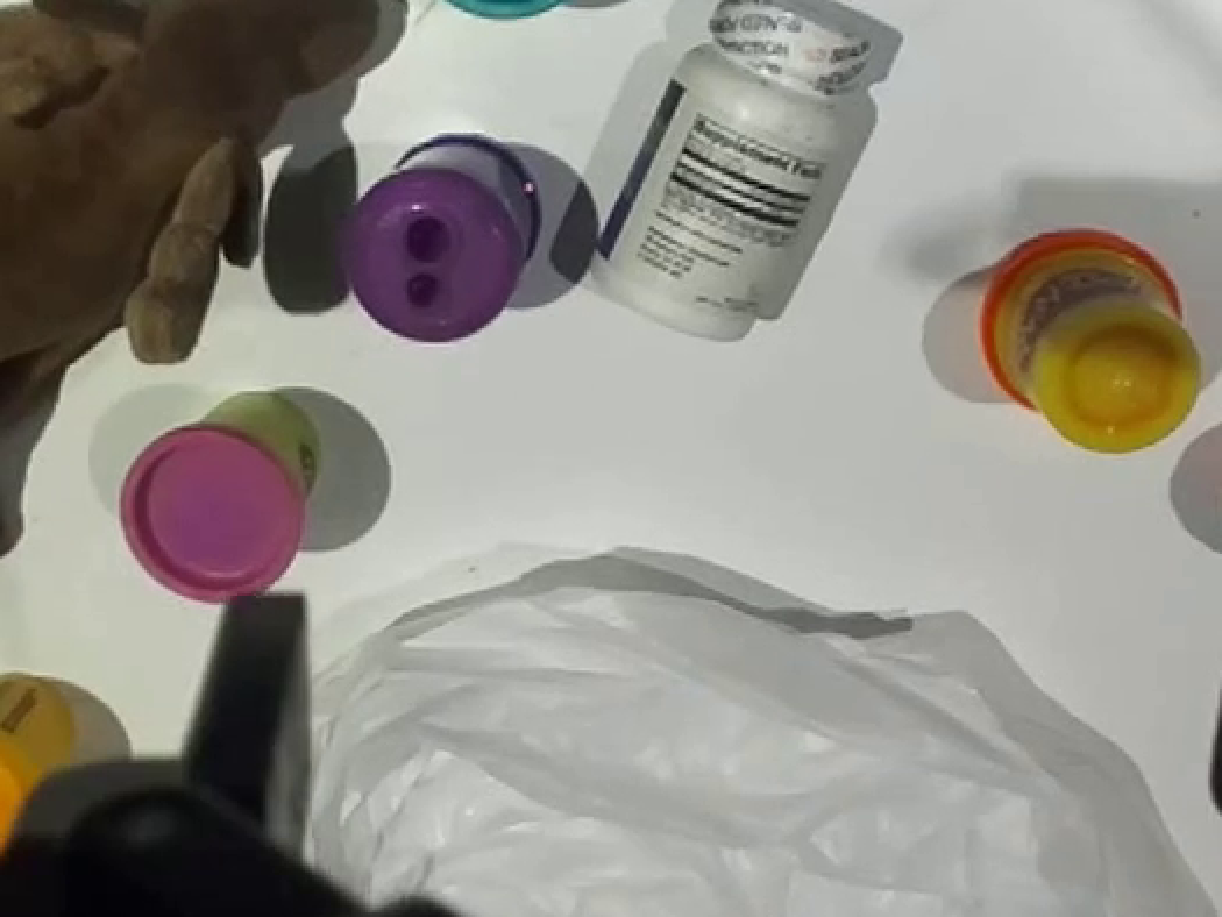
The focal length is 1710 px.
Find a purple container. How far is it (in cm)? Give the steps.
Location: (438, 247)
Edges: (386, 177), (509, 301)
Span in pixels = √((509 - 386)² + (301 - 177)²) = 175 px
Physical span ≈ 4.3 cm
Depth = focal length · physical span / span in pixels = 1710 · 4.3 / 175 = 42.0 cm
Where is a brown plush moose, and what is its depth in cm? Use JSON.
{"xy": [3, 224], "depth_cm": 44.1}
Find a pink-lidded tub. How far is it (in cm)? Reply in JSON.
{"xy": [212, 503], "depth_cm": 46.2}
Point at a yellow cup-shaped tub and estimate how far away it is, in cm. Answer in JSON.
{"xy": [1097, 338], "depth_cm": 40.3}
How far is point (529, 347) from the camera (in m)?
0.490
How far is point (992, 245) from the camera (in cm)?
46.1
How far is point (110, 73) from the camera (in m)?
0.428
